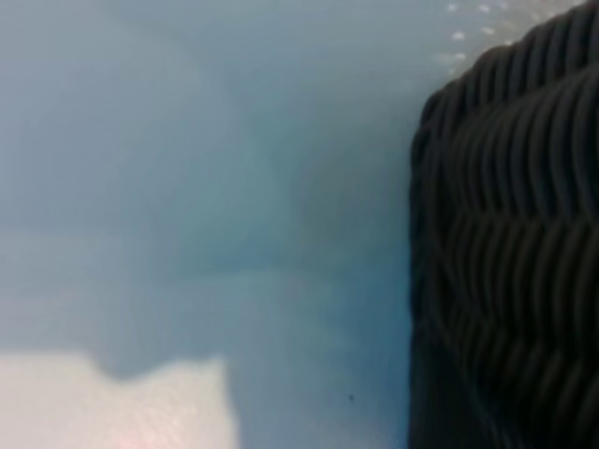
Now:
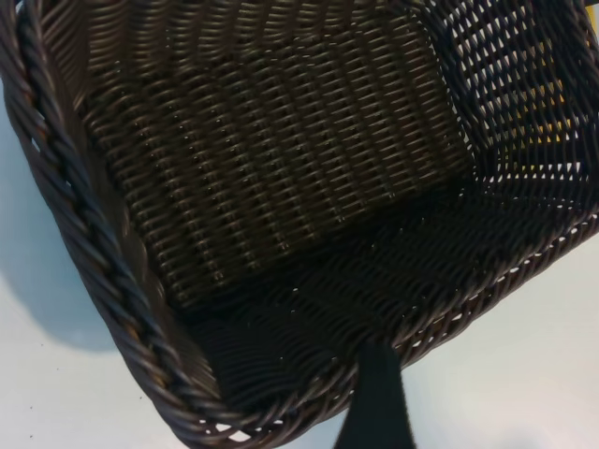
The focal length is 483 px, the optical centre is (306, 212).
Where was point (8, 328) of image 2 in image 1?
out of view
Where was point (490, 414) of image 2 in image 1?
out of view
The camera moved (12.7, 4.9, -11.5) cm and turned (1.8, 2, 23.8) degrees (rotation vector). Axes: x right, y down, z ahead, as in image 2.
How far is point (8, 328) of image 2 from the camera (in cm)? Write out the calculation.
Match in image 1: out of view, so can't triangulate
Depth: about 17.4 cm
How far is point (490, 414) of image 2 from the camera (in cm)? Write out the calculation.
Match in image 1: out of view, so can't triangulate
Depth: about 25.8 cm
